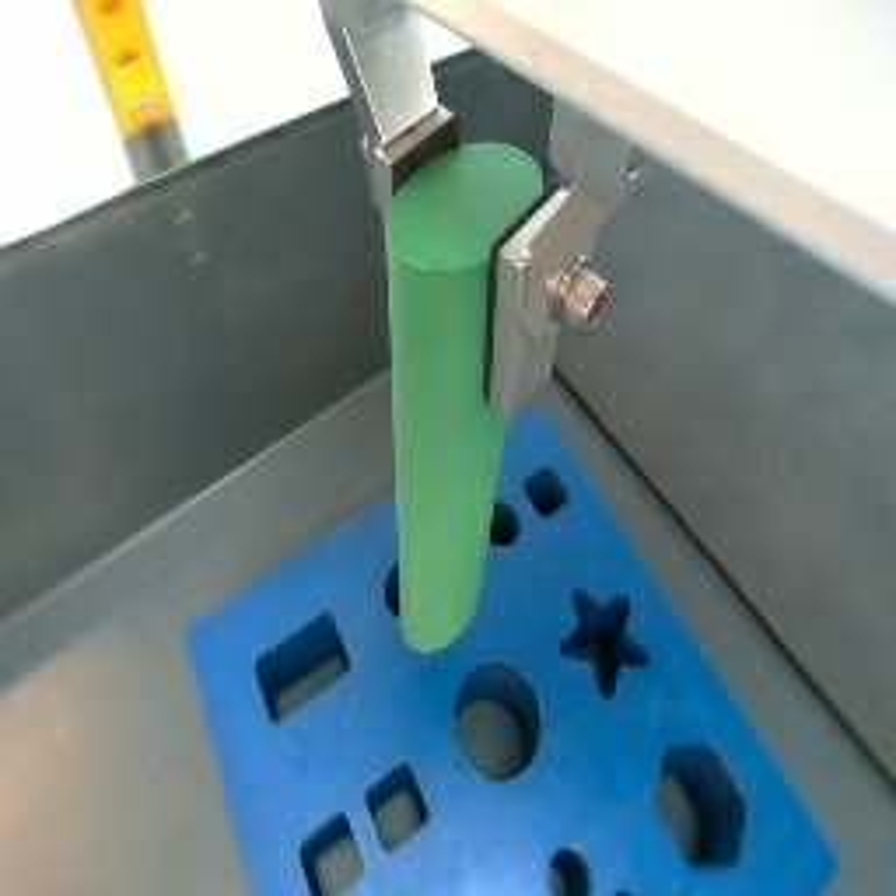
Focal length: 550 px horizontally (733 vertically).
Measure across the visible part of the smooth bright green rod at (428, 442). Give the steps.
Physical span ~ 15.3 cm
Opposite edges: (402, 622), (472, 147)
Span in the image = sqrt((472 - 402)**2 + (622 - 147)**2) = 480 px
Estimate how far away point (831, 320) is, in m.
0.318
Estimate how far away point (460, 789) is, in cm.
25.0
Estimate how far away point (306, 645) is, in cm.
29.7
